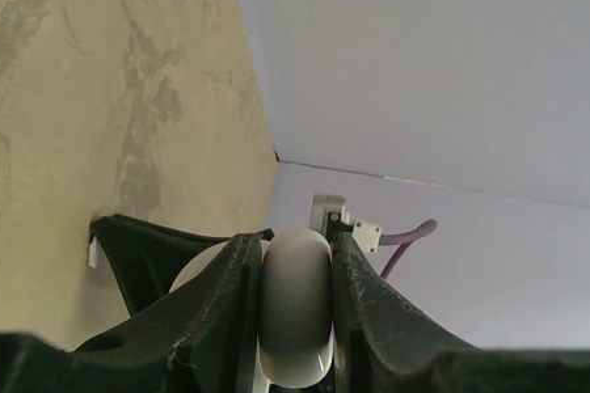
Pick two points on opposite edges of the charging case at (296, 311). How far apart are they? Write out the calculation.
True size ≈ 4.1 cm
Edges: (295, 388), (299, 230)
Size in the image = sqrt((299 - 295)^2 + (388 - 230)^2) = 158 px
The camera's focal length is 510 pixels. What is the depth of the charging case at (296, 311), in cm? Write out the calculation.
Distance = focal length * true size / size in the image = 510 * 4.1 / 158 = 13.2 cm
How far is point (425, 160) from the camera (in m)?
0.94
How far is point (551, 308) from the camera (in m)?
0.92
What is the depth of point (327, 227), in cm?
34.3
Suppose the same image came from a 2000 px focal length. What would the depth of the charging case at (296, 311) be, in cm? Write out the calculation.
Distance = focal length * true size / size in the image = 2000 * 4.1 / 158 = 51.9 cm
